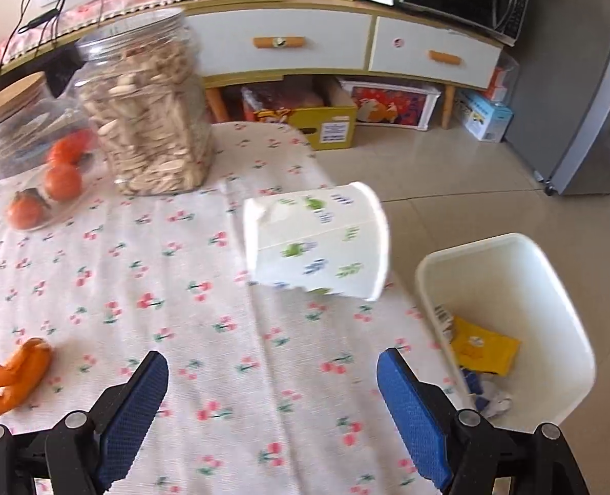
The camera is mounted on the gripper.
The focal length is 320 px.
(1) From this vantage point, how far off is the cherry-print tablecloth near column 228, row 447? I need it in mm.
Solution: About 146 mm.
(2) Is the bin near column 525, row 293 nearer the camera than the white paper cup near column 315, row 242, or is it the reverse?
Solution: The white paper cup.
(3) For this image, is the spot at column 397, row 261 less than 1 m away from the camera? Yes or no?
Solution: Yes.
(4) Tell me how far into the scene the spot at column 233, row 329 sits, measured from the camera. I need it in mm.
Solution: About 190 mm.
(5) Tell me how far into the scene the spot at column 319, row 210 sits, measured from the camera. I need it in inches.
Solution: About 7.4 in.
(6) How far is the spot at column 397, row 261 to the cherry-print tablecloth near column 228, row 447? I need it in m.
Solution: About 0.557 m.
